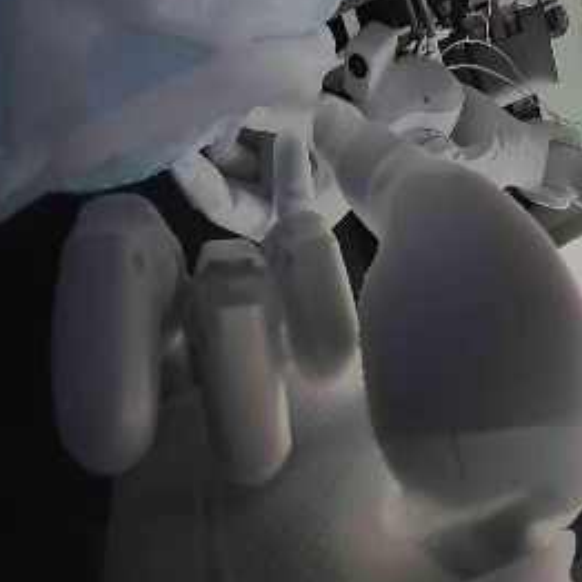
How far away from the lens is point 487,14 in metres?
0.884

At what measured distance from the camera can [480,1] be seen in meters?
0.839

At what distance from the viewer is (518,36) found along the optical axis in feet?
2.973

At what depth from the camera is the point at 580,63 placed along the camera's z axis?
5.155 ft

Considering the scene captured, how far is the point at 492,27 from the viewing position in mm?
940

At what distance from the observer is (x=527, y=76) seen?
3.197ft

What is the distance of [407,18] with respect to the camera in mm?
1176
